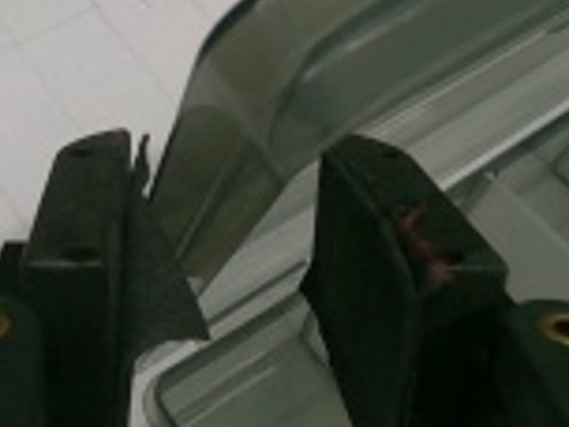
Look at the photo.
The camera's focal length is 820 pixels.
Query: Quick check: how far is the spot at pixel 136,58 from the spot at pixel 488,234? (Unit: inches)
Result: around 4.8 inches
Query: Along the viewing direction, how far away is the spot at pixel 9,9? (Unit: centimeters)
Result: around 26.3 centimeters
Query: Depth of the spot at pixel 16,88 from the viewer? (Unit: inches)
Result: around 9.8 inches
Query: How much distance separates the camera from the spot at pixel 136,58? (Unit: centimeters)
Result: around 26.0 centimeters
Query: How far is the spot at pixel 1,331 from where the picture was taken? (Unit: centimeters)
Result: around 6.7 centimeters
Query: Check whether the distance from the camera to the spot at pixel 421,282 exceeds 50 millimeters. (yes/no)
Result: yes
